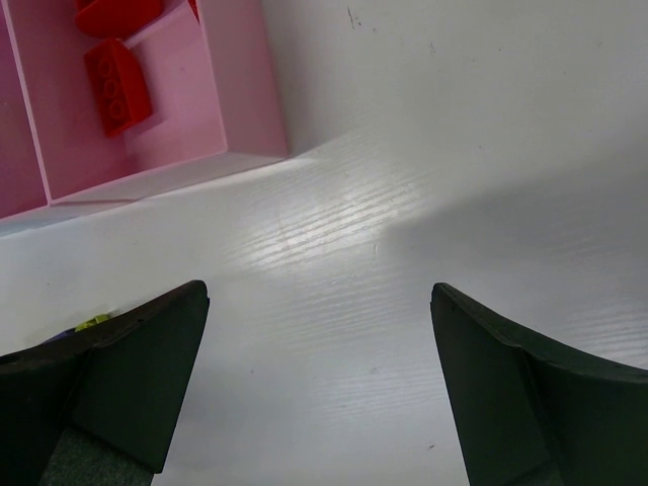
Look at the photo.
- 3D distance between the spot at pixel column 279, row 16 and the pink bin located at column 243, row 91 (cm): 7.3
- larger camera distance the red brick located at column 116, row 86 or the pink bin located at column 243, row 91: red brick
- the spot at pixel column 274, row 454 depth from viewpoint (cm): 31.0
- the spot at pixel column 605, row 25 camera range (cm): 19.6
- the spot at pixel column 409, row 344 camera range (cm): 25.7
